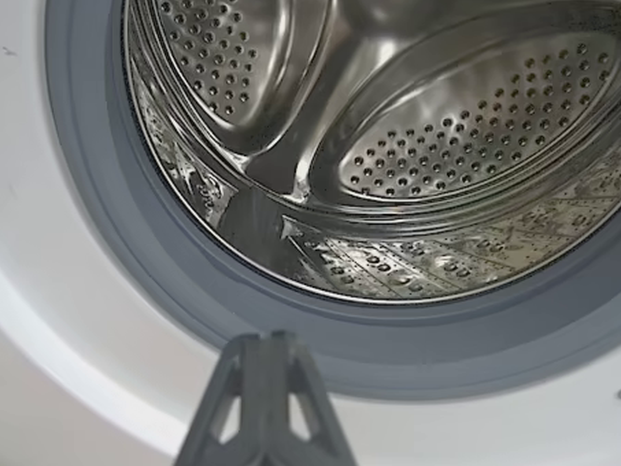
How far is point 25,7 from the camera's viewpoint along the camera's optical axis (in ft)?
1.04

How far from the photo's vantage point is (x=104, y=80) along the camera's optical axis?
0.33 meters

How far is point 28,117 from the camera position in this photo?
34.4 centimetres

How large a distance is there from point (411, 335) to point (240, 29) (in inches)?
15.96

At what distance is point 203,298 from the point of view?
38.8 cm

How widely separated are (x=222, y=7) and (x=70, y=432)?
44.7 cm

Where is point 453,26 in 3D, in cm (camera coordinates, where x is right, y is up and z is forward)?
(13.3, 19.3, 67.5)

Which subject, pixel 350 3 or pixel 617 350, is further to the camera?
pixel 350 3

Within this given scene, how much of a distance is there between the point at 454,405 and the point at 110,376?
21.6 centimetres

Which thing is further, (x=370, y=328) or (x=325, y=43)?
(x=325, y=43)

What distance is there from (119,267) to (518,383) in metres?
0.24

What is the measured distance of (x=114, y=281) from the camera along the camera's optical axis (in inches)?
15.28

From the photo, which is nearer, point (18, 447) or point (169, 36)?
point (18, 447)

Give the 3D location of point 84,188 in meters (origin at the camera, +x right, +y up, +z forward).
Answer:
(-0.119, 0.023, 0.357)

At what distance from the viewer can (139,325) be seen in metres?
0.40

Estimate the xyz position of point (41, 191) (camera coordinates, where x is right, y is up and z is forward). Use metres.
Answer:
(-0.145, 0.022, 0.364)

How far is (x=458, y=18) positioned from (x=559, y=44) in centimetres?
10.1

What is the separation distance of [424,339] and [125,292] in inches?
7.22

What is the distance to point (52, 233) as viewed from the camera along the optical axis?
14.84 inches

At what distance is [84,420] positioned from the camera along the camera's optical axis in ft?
1.36

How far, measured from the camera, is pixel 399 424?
0.42 meters
